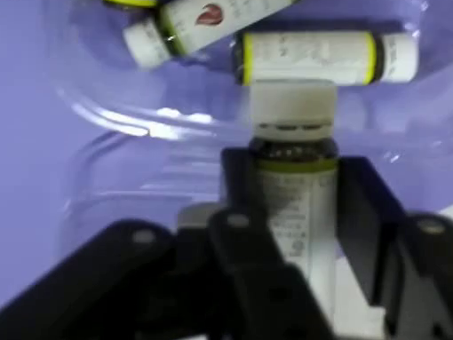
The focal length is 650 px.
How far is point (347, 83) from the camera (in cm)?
29.0
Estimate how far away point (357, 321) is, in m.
0.35
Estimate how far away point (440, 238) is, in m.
0.12
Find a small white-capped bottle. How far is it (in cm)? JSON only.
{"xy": [349, 58], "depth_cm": 28.2}
